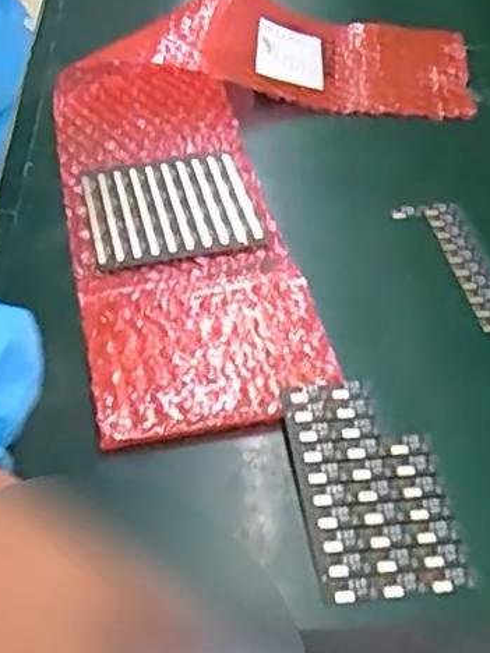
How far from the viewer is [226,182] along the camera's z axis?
479 mm

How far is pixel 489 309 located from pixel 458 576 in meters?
0.150

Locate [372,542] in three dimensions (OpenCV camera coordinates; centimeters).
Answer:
(5.2, 8.9, 33.8)

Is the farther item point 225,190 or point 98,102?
point 98,102

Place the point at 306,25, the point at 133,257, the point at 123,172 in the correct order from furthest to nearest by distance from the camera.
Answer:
the point at 306,25, the point at 123,172, the point at 133,257

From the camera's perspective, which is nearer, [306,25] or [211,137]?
[211,137]

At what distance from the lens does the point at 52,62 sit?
560 mm

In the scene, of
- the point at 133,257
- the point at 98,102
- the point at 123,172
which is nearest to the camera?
the point at 133,257

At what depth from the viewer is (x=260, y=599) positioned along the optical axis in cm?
31.5

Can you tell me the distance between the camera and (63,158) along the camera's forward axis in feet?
1.622

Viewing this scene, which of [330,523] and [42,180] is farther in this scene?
[42,180]

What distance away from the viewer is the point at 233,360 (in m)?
0.386

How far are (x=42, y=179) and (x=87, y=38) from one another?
0.161 meters

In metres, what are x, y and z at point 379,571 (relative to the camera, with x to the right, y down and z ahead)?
(0.053, 0.099, 0.331)

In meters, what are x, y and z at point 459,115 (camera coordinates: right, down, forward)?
(0.144, -0.143, 0.535)

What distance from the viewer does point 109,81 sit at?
1.796 ft

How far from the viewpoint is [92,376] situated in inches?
14.82

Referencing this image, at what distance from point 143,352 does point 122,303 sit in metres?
0.033

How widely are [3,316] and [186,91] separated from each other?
0.948 feet

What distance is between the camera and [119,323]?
396mm

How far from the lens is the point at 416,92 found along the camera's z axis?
554 mm

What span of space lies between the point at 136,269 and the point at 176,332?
0.053 meters

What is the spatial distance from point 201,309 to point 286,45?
264 millimetres
